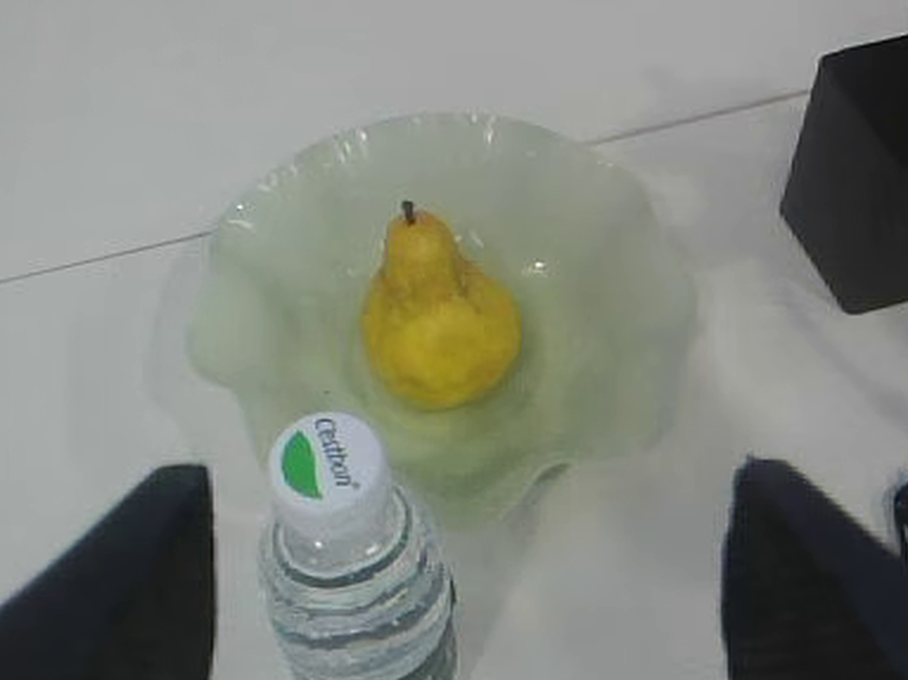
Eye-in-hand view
Q1. If the yellow pear at pixel x=437, y=318 were pushed to the bottle at pixel x=354, y=572, would it move closer to the viewer or farther from the viewer?
A. farther B. closer
A1. B. closer

Q2. Relative to the photo, should the yellow pear at pixel x=437, y=318 be pushed down or up so it arrives at the bottle at pixel x=354, y=572?
A. up B. down
A2. B. down

Q3. Based on the image, should the gripper go left or right to retreat from the bottle at pixel x=354, y=572?
A. right B. left
A3. A. right

